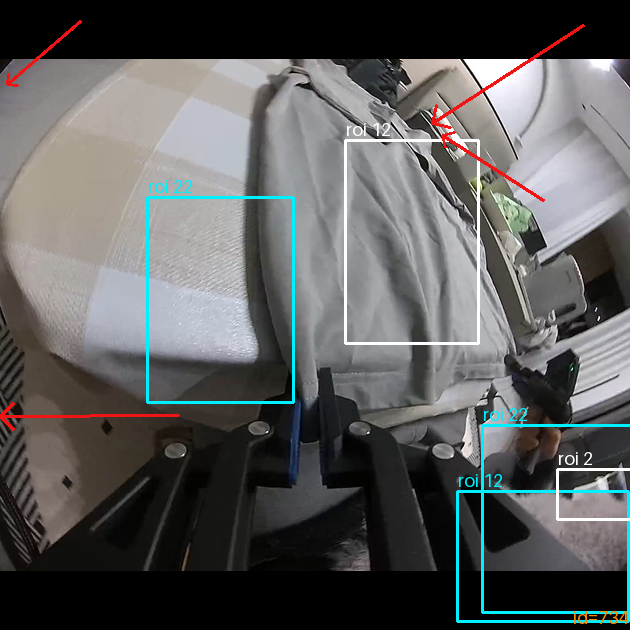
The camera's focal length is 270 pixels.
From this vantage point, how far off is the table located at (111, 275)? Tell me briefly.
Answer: The table located at (111, 275) sits 84 millimeters from the camera.
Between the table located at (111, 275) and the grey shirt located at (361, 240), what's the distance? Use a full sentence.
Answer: Measured in 3D, the distance from the table located at (111, 275) to the grey shirt located at (361, 240) is 162 millimeters.
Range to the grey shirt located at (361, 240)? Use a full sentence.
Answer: Along the camera's viewing axis, the grey shirt located at (361, 240) is 191 millimeters out.
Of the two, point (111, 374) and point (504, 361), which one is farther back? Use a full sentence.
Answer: Seen from the camera, of point (111, 374) and point (504, 361) the further one is point (504, 361).
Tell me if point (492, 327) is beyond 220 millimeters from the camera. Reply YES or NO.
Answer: YES.
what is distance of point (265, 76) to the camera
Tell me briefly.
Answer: In camera coordinates, point (265, 76) has a depth of 237 millimeters.
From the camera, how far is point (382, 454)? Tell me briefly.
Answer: From the lens, point (382, 454) is about 66 millimeters away.
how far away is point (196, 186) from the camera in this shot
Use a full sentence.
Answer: From the viewpoint of this photo, point (196, 186) is 124 millimeters away.
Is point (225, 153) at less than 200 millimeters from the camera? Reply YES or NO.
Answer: YES.
